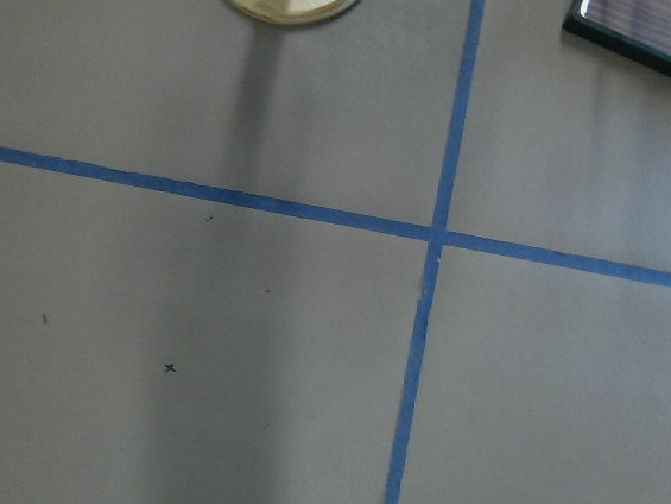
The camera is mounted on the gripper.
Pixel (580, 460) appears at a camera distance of 38.8 centimetres.
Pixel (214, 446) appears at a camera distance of 38.0 centimetres.
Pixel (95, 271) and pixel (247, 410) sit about 14.4 centimetres from each other.
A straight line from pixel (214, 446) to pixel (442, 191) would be 23.8 centimetres long.
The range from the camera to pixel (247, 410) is 38.2 centimetres.
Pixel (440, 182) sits 39.1 centimetres from the camera.
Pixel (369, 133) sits 39.1 centimetres from the camera.
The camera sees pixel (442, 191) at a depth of 39.1 centimetres.
